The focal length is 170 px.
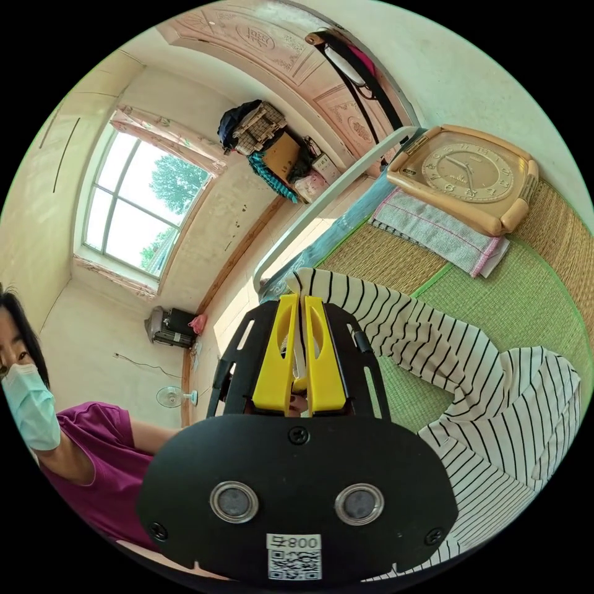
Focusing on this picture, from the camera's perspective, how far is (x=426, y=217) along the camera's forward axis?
303mm

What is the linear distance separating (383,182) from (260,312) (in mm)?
591

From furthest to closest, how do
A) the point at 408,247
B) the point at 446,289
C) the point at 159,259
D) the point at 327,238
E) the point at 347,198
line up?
the point at 159,259
the point at 347,198
the point at 327,238
the point at 408,247
the point at 446,289

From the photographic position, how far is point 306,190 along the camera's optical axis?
175.6 centimetres

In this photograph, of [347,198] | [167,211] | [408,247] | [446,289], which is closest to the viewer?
[446,289]

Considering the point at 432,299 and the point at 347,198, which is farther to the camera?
the point at 347,198

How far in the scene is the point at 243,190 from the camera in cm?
221.1

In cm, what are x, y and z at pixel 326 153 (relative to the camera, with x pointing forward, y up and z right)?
(145.2, 159.1, 31.6)

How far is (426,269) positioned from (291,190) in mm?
2085

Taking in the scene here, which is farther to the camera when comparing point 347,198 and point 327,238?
point 347,198

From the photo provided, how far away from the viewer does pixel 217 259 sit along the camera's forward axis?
2803mm

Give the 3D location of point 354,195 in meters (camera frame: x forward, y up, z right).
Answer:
(1.490, 1.054, 0.578)

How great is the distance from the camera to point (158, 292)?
2764 millimetres

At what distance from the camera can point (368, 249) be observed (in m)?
0.40

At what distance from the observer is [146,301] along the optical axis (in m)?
2.73

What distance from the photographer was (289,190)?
1.87 m

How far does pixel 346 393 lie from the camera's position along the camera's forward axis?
0.203ft

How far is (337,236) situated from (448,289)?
340 millimetres

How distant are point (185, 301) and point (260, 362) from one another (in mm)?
3802

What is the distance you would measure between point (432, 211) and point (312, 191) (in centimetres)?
183.2

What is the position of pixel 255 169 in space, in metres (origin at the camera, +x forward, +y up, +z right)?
(1.721, 1.592, -0.510)

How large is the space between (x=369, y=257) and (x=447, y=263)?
7.04 inches
